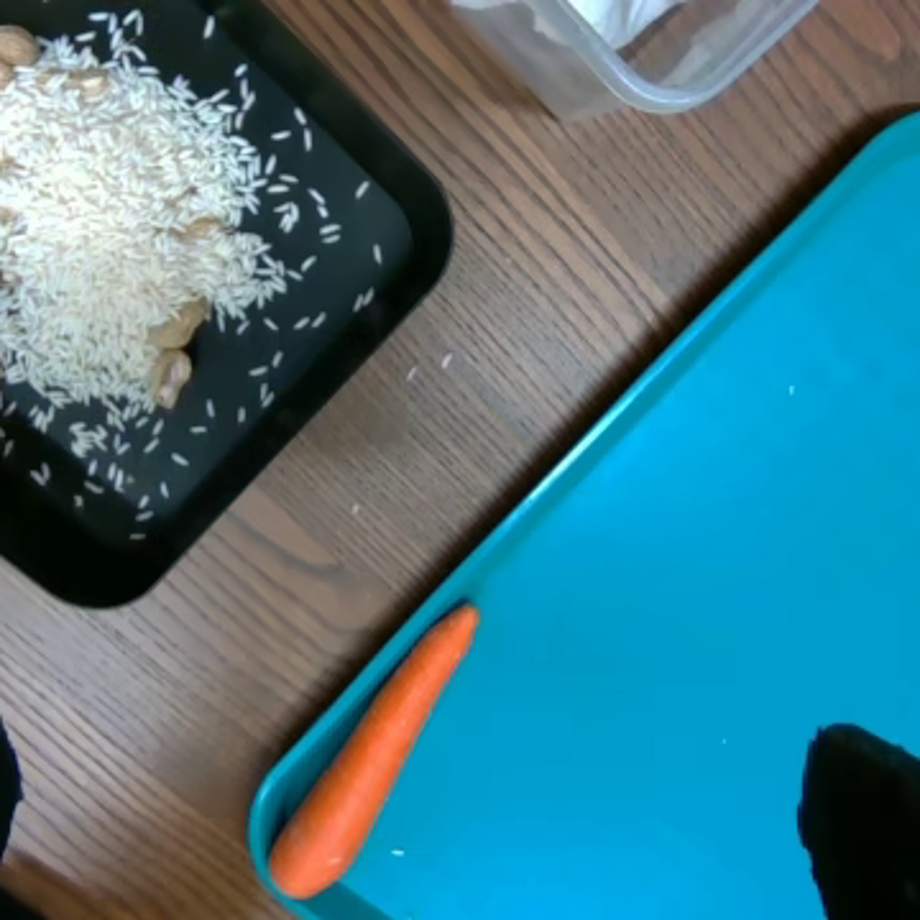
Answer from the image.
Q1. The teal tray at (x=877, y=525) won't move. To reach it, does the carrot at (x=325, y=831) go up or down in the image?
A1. up

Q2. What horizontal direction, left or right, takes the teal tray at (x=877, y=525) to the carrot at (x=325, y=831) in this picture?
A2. left

